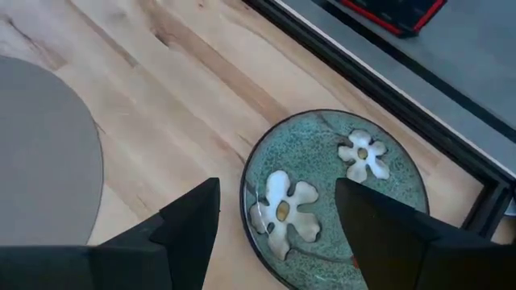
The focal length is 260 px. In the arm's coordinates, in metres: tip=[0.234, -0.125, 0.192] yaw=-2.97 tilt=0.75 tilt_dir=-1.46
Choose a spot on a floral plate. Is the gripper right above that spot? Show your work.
Floral plate: pixel (325, 179)
Where the gripper would land: (256, 227)
Offset right in the picture ≈ 0.082 m
Offset up in the picture ≈ 0.056 m
Picture right, in the arm's axes = (cos(yaw), sin(yaw)) = (cos(-2.97), sin(-2.97)) = (-0.985, -0.171)
Picture up, in the arm's axes = (-sin(yaw), cos(yaw)) = (0.171, -0.985)
Move = offset right · picture right + offset up · picture up = 0.082 · (-0.985, -0.171) + 0.056 · (0.171, -0.985) = (-0.071, -0.069) m
New position = tip + move = (0.234, -0.125) + (-0.071, -0.069) = (0.163, -0.194) m
Length of the move = √((-0.071)² + (-0.069)²) = 0.099 m
Lined up (within 0.02 m)? 0.099 ≥ 0.02, so no
